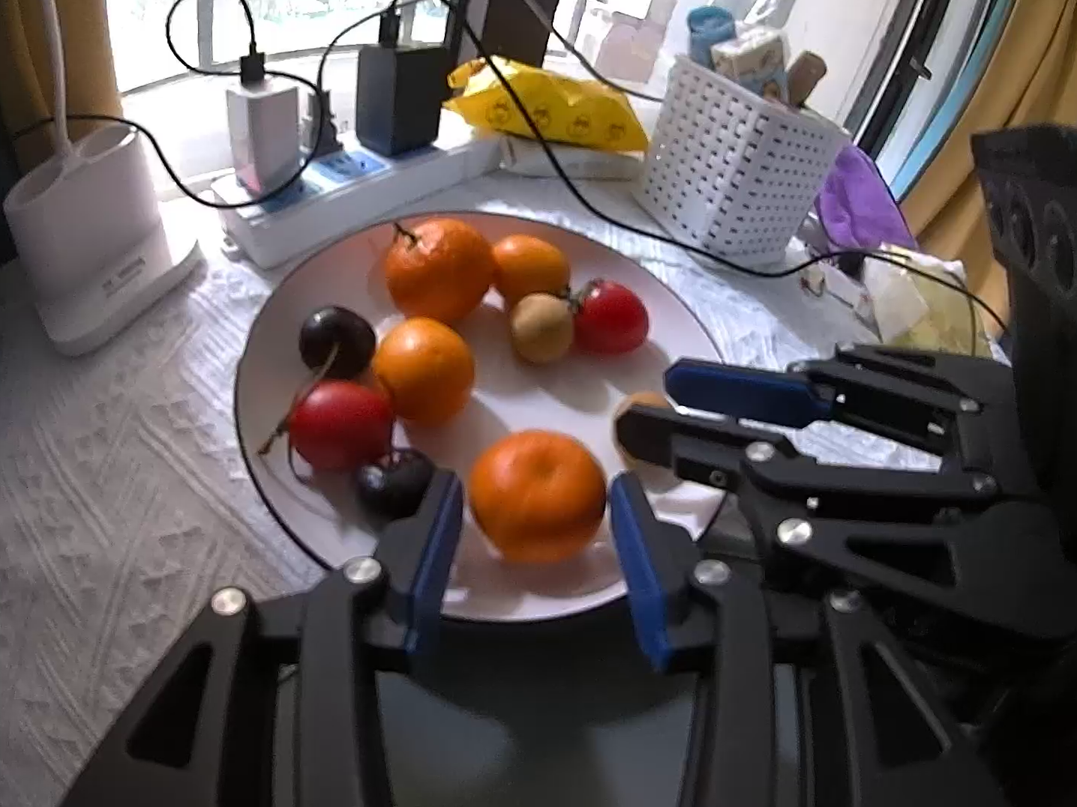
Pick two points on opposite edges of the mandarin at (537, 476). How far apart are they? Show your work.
Real span: about 3.5 cm
Edges: (537, 429), (537, 564)
Apparent span = 564 - 429 = 135 px
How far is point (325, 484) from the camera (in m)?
0.127
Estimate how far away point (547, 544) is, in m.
0.103
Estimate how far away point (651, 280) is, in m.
0.197
